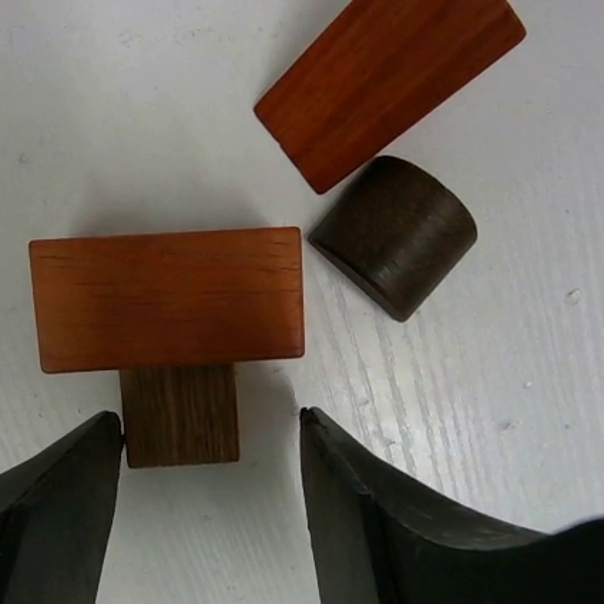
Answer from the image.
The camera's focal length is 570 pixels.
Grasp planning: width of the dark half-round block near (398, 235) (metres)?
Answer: Maybe 0.033 m.
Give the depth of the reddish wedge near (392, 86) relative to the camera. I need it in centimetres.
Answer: That's 12.1 cm.
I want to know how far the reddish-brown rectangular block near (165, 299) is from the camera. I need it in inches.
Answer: Estimated at 4.8 in.
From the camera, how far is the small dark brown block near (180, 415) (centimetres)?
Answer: Roughly 14.1 cm.
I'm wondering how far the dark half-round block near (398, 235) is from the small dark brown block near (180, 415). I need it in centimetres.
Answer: 6.8 cm or so.
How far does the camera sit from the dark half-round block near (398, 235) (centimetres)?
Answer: The dark half-round block near (398, 235) sits about 13.3 cm away.
